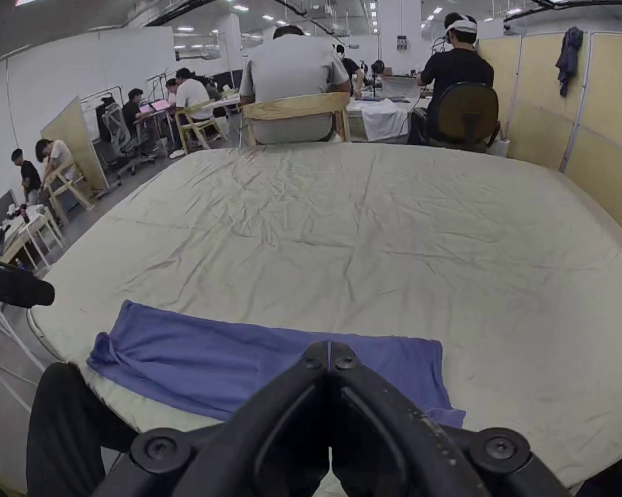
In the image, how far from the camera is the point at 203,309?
1.326 ft

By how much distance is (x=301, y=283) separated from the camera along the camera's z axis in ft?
1.401

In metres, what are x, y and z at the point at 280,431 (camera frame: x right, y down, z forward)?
(-0.010, 0.052, 0.057)

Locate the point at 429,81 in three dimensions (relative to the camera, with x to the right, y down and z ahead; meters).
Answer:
(0.727, -1.056, 1.188)

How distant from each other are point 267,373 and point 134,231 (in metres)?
0.637

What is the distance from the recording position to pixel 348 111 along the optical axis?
176.7cm

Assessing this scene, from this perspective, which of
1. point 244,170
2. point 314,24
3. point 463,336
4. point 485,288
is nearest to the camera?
point 463,336

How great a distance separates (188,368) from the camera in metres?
0.307

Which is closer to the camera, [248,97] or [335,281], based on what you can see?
[335,281]

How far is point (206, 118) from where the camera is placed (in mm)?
2914

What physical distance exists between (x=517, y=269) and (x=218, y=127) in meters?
3.974

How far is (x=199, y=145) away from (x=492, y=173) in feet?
12.357

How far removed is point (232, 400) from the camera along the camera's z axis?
0.258m

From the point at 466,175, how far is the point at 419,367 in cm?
70.6

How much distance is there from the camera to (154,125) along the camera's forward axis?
10.231ft

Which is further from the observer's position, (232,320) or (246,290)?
(246,290)

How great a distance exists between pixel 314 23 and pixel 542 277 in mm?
8005

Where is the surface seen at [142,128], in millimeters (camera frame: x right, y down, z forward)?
(-2646, -1789, 2929)

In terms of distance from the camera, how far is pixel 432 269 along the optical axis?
0.407m

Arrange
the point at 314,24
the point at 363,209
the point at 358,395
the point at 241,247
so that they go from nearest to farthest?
the point at 358,395
the point at 241,247
the point at 363,209
the point at 314,24

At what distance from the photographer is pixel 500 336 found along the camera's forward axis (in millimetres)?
281

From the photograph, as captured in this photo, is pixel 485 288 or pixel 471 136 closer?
pixel 485 288

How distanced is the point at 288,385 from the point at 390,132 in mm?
2088
